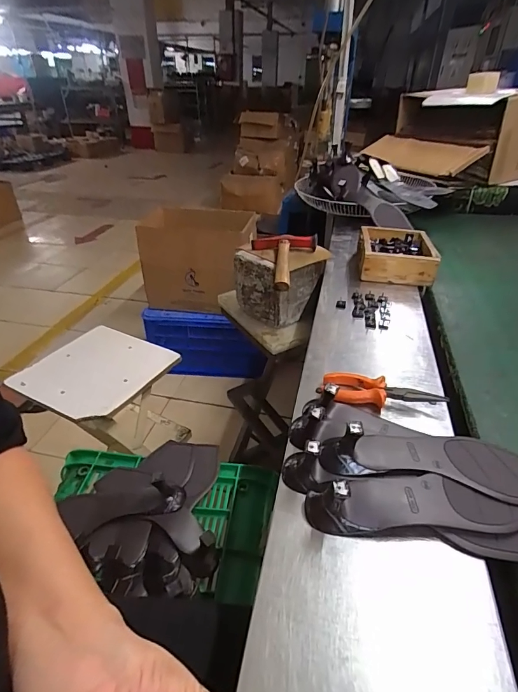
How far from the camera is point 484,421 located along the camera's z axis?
541 millimetres

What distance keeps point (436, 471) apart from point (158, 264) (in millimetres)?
1448

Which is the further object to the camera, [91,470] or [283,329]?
[283,329]

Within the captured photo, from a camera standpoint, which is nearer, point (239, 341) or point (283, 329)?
point (283, 329)

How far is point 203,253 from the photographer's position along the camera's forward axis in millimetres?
1581

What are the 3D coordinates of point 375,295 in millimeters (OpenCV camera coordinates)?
(226, -97, 759)

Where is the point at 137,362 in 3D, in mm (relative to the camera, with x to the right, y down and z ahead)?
(-305, 42, 976)

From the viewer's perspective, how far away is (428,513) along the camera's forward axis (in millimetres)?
373

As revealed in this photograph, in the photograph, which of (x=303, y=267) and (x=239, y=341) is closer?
(x=303, y=267)

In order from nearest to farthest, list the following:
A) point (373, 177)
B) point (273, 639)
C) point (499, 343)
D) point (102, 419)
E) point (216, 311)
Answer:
point (273, 639) → point (499, 343) → point (102, 419) → point (373, 177) → point (216, 311)

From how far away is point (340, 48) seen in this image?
4.673ft

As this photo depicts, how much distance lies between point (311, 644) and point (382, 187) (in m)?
1.205

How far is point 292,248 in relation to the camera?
889 mm

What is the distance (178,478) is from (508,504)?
0.480 metres

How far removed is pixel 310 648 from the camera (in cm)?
30.1

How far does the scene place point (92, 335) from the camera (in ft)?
3.448

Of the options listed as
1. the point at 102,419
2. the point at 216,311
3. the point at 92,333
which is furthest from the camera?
the point at 216,311

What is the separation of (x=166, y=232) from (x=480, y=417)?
1.348m

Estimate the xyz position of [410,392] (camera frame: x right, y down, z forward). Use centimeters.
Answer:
(19.9, 6.1, 51.2)

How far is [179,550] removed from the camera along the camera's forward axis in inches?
22.05

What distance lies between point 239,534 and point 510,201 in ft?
4.937

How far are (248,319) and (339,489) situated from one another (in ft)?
2.074

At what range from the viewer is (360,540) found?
1.220 feet
